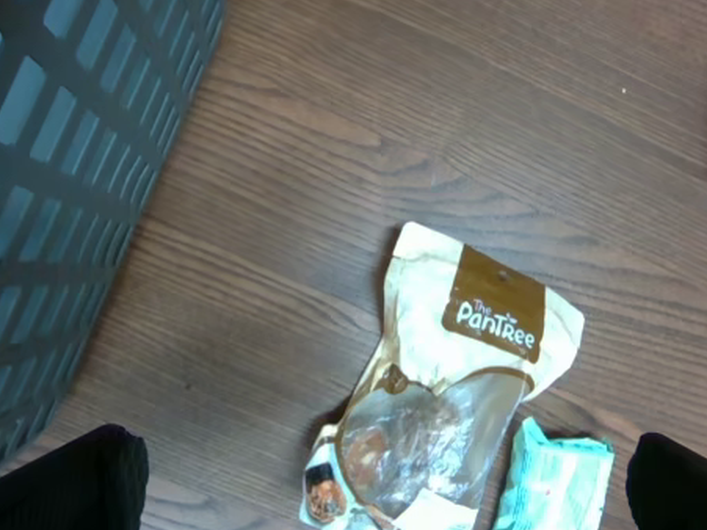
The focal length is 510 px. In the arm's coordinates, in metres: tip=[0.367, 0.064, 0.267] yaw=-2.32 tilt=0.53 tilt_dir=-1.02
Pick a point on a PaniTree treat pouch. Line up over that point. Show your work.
PaniTree treat pouch: pixel (480, 339)
Where the gripper would land: (324, 342)
Error right in the picture ~ 0.099 m
Error up in the picture ~ 0.006 m
Picture right, in the arm's axes = (cos(yaw), sin(yaw)) = (cos(-2.32), sin(-2.32)) = (-0.681, -0.732)
Picture up, in the arm's axes = (-sin(yaw), cos(yaw)) = (0.732, -0.681)
Move = error right * picture right + error up * picture up = 0.099 * (-0.681, -0.732) + 0.006 * (0.732, -0.681) = (-0.063, -0.077) m
Goal = tip + move = (0.367, 0.064) + (-0.063, -0.077) = (0.304, -0.013) m
Length of the move = sqrt((-0.063)**2 + (-0.077)**2) = 0.099 m
Lined up before the move (within 0.02 m)? 0.099 >= 0.02, so no
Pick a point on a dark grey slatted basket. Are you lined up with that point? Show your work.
Dark grey slatted basket: pixel (41, 80)
Where the gripper would land: (324, 342)
Error right in the picture ~ -0.101 m
Error up in the picture ~ 0.100 m
Picture right, in the arm's axes = (cos(yaw), sin(yaw)) = (cos(-2.32), sin(-2.32)) = (-0.681, -0.732)
Picture up, in the arm's axes = (-sin(yaw), cos(yaw)) = (0.732, -0.681)
Move = error right * picture right + error up * picture up = -0.101 * (-0.681, -0.732) + 0.100 * (0.732, -0.681) = (0.142, 0.006) m
Goal = tip + move = (0.367, 0.064) + (0.142, 0.006) = (0.509, 0.070) m
Length of the move = sqrt(0.142**2 + 0.006**2) = 0.142 m
Lined up (within 0.02 m)? 0.142 >= 0.02, so no
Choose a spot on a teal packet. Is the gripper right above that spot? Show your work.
Teal packet: pixel (546, 524)
Where the gripper would land: (324, 342)
Error right in the picture ~ 0.157 m
Error up in the picture ~ -0.127 m
Picture right, in the arm's axes = (cos(yaw), sin(yaw)) = (cos(-2.32), sin(-2.32)) = (-0.681, -0.732)
Picture up, in the arm's axes = (-sin(yaw), cos(yaw)) = (0.732, -0.681)
Move = error right * picture right + error up * picture up = 0.157 * (-0.681, -0.732) + (-0.127) * (0.732, -0.681) = (-0.200, -0.028) m
Goal = tip + move = (0.367, 0.064) + (-0.200, -0.028) = (0.167, 0.036) m
Length of the move = sqrt((-0.200)**2 + (-0.028)**2) = 0.202 m
Lined up (within 0.02 m)? 0.202 >= 0.02, so no
